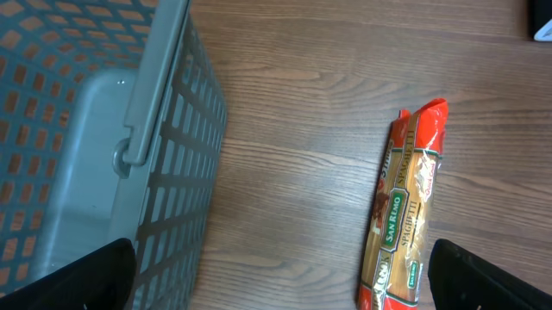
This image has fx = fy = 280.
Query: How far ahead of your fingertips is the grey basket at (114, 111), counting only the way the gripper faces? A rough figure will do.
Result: 14 inches
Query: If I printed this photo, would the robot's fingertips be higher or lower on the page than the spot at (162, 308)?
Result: Higher
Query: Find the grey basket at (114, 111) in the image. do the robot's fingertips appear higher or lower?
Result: Lower
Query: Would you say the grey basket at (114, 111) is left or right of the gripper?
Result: Left
